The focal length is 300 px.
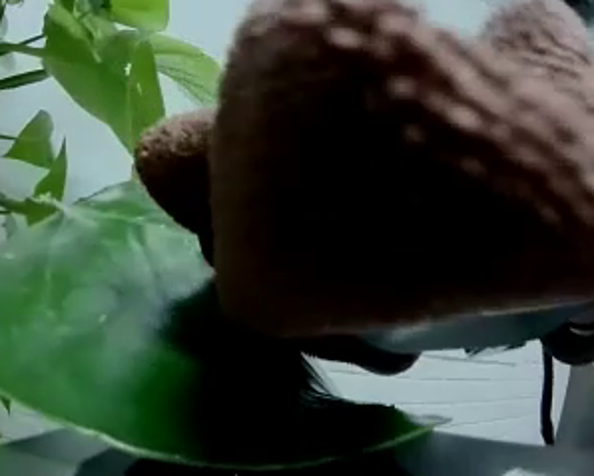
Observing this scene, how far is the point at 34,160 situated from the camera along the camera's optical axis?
0.969 ft

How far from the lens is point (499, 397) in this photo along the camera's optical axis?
834 millimetres

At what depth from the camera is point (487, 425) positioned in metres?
0.805

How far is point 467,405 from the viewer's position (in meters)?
0.766

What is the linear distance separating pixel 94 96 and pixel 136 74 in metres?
0.094

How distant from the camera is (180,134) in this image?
49 mm

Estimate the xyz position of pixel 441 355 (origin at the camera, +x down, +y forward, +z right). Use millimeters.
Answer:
(295, 732, 380)

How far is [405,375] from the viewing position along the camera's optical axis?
677 mm

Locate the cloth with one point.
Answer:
(435, 160)

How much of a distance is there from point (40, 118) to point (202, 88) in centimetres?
20.4

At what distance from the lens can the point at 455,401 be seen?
746mm

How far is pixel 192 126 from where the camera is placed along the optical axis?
4.9 cm

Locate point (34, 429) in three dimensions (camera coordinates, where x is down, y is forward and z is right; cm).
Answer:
(34.6, 34.6, -44.8)
